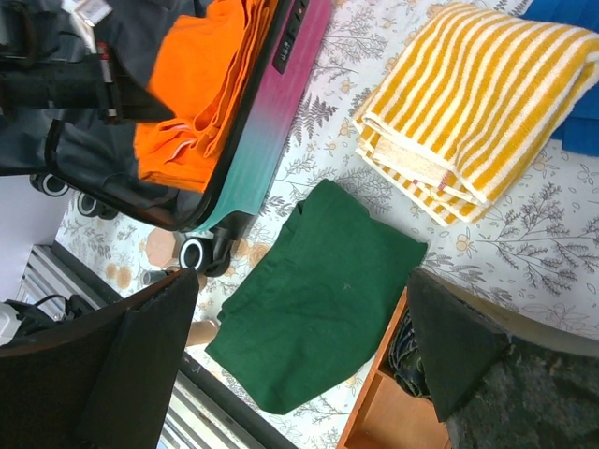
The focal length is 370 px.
- If the black caster wheel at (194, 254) were dragged vertically to the bottom of the photo, would the bottom-left quarter contain it?
- yes
- If the black caster wheel switched sides relative to the gripper, would it end up on the camera's left?
- no
- Which way should the gripper drift, right or left, to steer clear of the towel at (477, 94)?
- left
